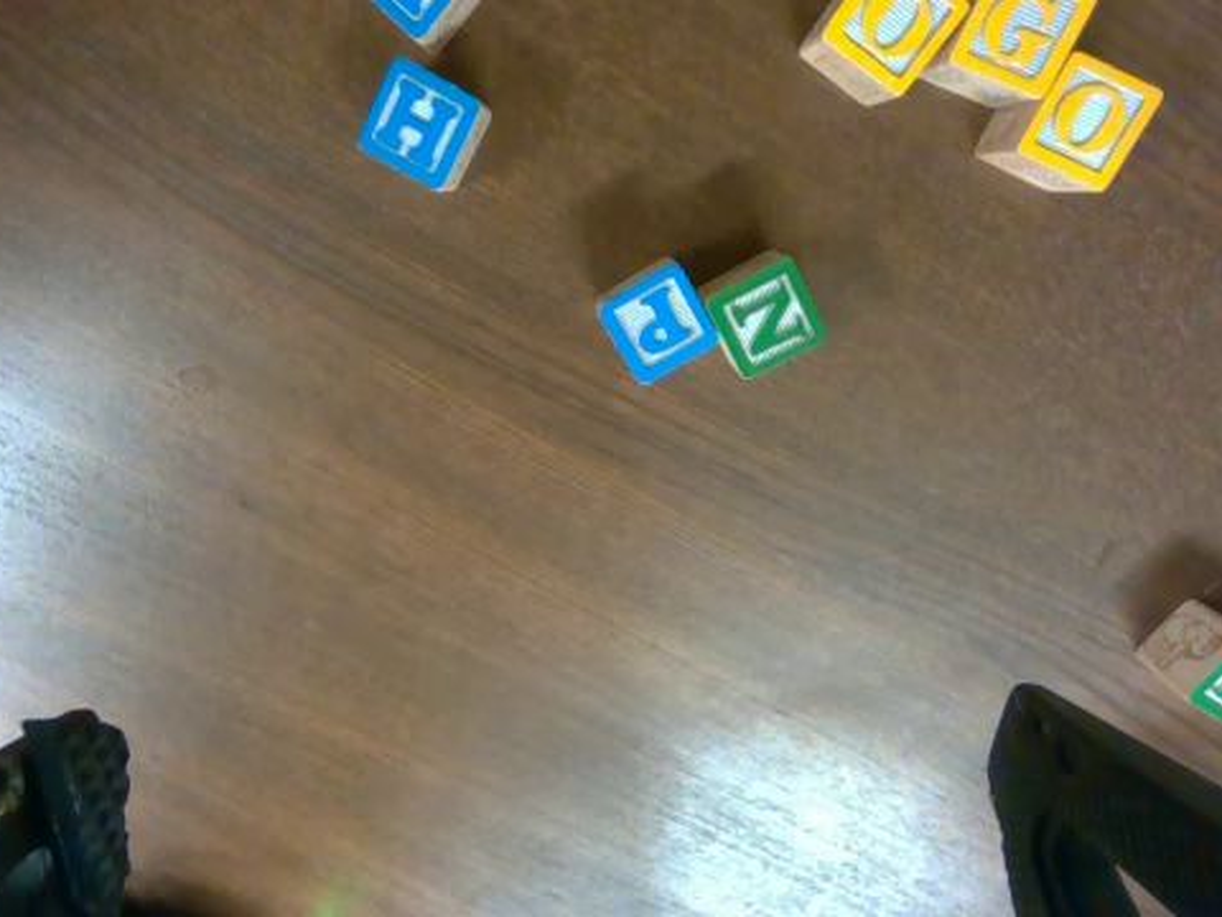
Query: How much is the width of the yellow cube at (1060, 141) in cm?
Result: 3.3 cm.
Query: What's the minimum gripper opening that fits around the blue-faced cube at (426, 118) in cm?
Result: 3.4 cm.
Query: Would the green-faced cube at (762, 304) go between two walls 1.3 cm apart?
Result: Nope.
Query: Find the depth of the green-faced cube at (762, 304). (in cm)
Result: 26.4 cm.
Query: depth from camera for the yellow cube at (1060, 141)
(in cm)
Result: 24.2 cm.
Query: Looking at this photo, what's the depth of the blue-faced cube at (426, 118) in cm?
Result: 25.4 cm.
